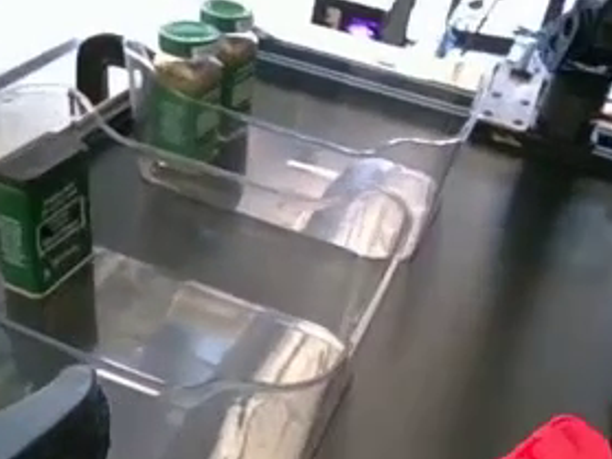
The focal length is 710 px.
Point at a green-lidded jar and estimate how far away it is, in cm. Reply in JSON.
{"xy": [183, 99], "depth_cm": 52.5}
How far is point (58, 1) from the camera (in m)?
3.10
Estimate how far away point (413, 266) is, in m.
0.52
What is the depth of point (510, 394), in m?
0.43
